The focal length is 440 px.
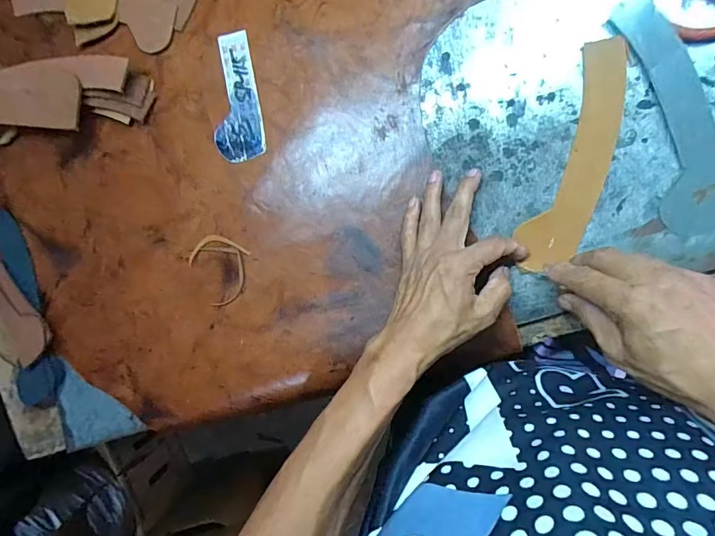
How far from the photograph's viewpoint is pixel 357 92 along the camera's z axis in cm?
42.1

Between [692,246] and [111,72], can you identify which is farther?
[111,72]

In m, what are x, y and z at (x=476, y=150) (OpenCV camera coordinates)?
(0.109, -0.107, 0.404)

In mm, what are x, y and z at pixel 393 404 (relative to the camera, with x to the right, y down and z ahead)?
(27, 104, 335)

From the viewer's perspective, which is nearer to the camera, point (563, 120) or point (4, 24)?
point (563, 120)

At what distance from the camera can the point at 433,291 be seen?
354 mm

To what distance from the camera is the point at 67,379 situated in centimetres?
49.7

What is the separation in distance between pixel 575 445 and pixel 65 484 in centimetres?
132.2

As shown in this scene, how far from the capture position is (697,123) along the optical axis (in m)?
0.36

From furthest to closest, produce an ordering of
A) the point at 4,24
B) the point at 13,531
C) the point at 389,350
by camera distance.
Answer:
1. the point at 13,531
2. the point at 4,24
3. the point at 389,350

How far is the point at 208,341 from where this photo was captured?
1.516ft

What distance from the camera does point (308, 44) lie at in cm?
42.4

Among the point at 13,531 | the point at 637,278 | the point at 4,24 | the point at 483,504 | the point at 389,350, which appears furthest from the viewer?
the point at 13,531

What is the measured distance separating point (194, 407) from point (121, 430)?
98 mm

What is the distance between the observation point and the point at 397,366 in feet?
1.13

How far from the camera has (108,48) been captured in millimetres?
467

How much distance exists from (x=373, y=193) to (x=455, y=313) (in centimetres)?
14.6

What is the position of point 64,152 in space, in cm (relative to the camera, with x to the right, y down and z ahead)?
(-31.8, -12.5, 47.9)

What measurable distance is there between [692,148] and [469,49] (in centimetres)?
20.4

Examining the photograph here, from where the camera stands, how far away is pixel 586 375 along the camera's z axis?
350mm

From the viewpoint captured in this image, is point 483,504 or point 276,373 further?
point 276,373

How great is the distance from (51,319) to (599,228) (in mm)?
565

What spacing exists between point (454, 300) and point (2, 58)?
0.56 metres
